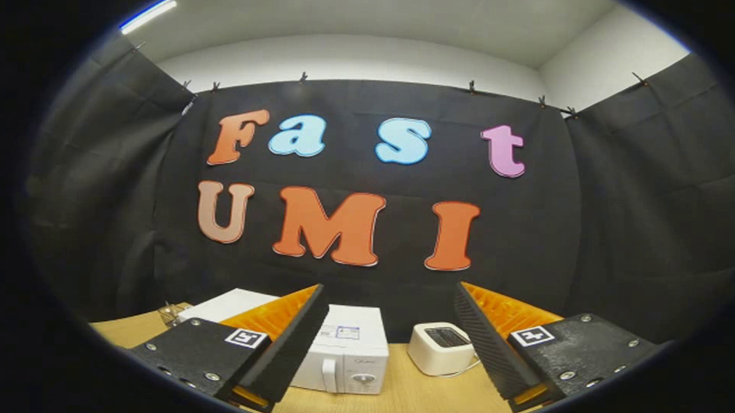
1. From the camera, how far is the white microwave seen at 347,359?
Roughly 34.3 centimeters.
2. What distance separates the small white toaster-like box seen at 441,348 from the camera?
Roughly 50.2 centimeters.
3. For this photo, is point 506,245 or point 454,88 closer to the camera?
Point 506,245.
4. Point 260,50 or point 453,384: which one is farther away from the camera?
Point 260,50.
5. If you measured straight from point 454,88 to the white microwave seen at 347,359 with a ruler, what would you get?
Roughly 111.8 centimeters.
